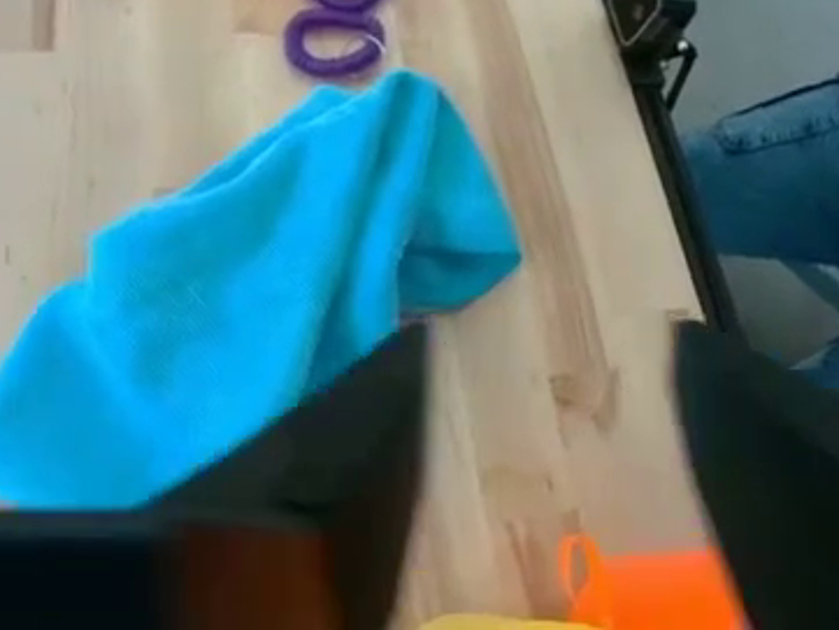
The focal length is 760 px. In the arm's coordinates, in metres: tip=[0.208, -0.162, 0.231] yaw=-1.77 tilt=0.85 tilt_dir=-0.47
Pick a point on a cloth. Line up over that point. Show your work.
Cloth: pixel (340, 231)
Spot straight below the gripper: (351, 507)
Error right in the picture: about -0.019 m
Error up in the picture: about 0.106 m
Picture right, in the arm's axes = (cos(yaw), sin(yaw)) = (cos(-1.77), sin(-1.77)) = (-0.198, -0.980)
Picture up, in the arm's axes = (-sin(yaw), cos(yaw)) = (0.980, -0.198)
Move = error right * picture right + error up * picture up = -0.019 * (-0.198, -0.980) + 0.106 * (0.980, -0.198) = (0.108, -0.002) m
New position = tip + move = (0.208, -0.162) + (0.108, -0.002) = (0.316, -0.164) m
Distance to move = sqrt(0.108^2 + (-0.002)^2) = 0.108 m
Lined up before the move (within 0.02 m)? 0.108 >= 0.02, so no
